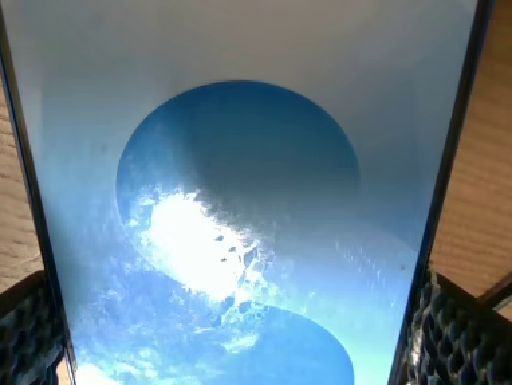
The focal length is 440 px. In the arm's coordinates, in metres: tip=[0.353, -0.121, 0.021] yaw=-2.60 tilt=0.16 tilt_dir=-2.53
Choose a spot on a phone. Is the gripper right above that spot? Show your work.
Phone: at (239, 38)
Going straight down, the gripper lands at: (236, 298)
Offset right in the picture: about 0.000 m
Offset up in the picture: about 0.057 m
Picture right, in the arm's axes = (cos(yaw), sin(yaw)) = (cos(-2.60), sin(-2.60)) = (-0.857, -0.516)
Picture up, in the arm's axes = (-sin(yaw), cos(yaw)) = (0.516, -0.857)
Move = offset right * picture right + offset up * picture up = 0.000 * (-0.857, -0.516) + 0.057 * (0.516, -0.857) = (0.029, -0.049) m
Target = tip + move = (0.353, -0.121) + (0.029, -0.049) = (0.382, -0.170) m
Distance to move = sqrt(0.029^2 + (-0.049)^2) = 0.057 m
Lined up (within 0.02 m)? 0.057 >= 0.02, so no
